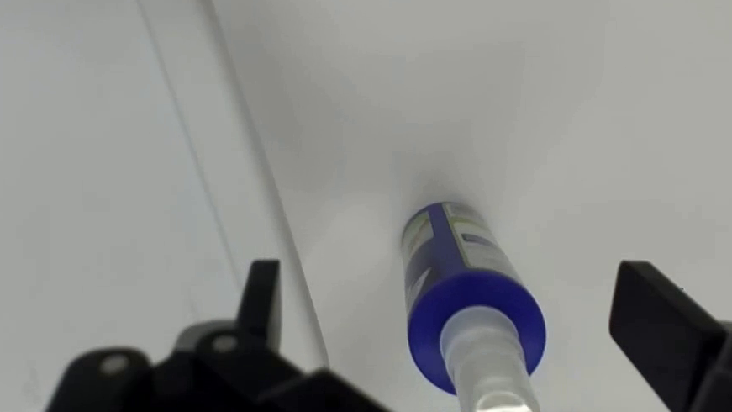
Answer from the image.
Distance of the spot at (4, 19) relative to the spot at (310, 152) in mm? -> Roughly 170 mm.
Estimate the distance between the camera and the spot at (313, 32). I need it in mm. -> Roughly 344 mm.
Okay, how far behind the spot at (77, 411) does the spot at (529, 18) sit in mm? -> Roughly 248 mm.
